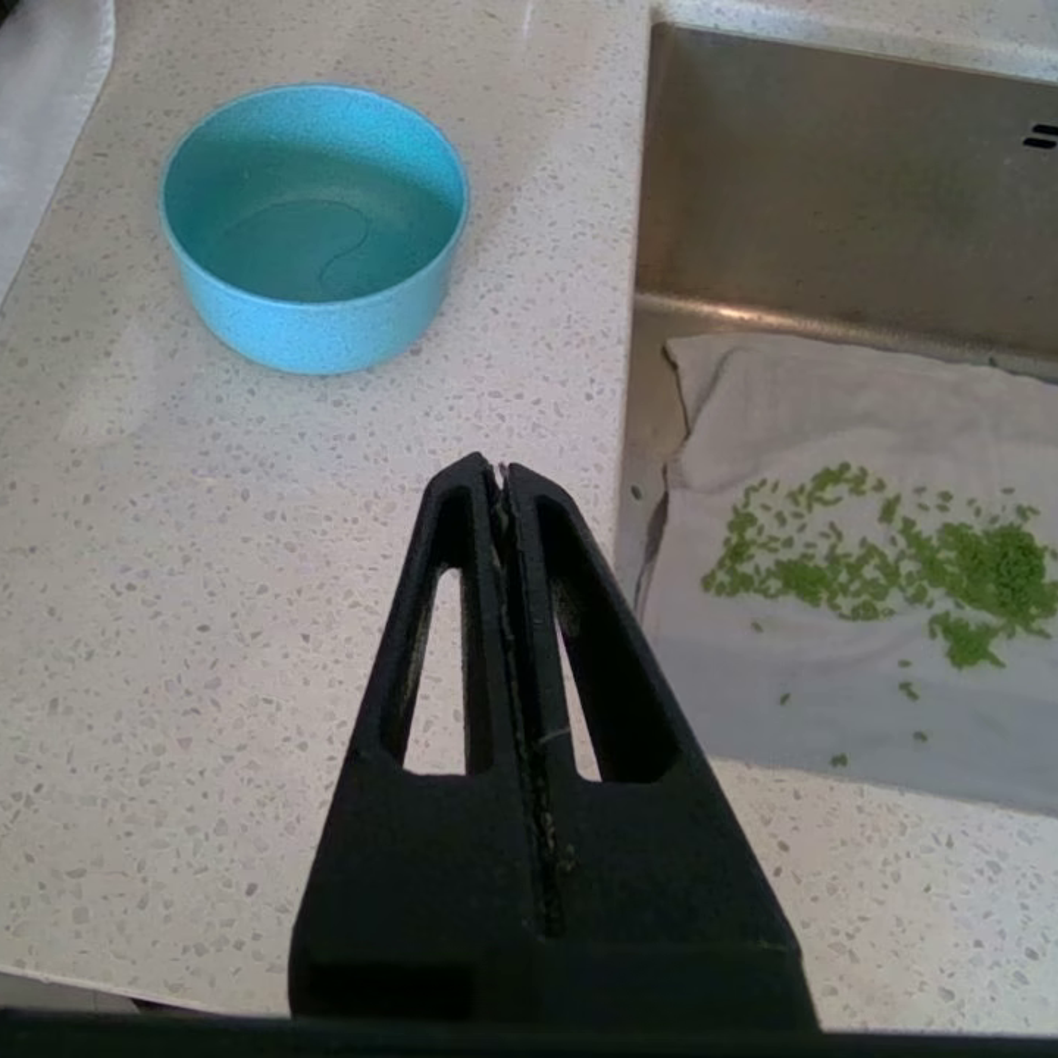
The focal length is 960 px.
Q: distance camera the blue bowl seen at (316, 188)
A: Around 39.6 cm.
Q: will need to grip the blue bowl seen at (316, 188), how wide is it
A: That'd be about 11.2 cm.
